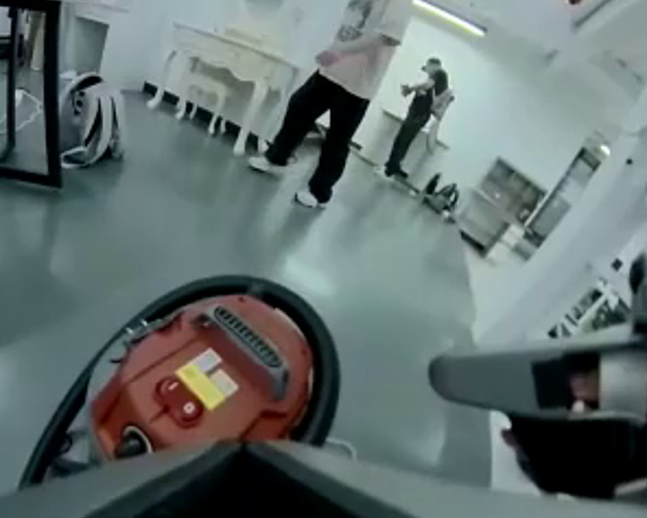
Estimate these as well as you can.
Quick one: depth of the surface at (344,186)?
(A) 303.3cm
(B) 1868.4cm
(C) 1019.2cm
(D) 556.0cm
(A)
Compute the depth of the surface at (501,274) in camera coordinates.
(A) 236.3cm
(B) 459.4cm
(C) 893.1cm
(B)
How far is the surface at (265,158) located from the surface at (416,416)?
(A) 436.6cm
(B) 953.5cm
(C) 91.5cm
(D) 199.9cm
(D)
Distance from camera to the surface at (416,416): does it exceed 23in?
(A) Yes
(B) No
(A)
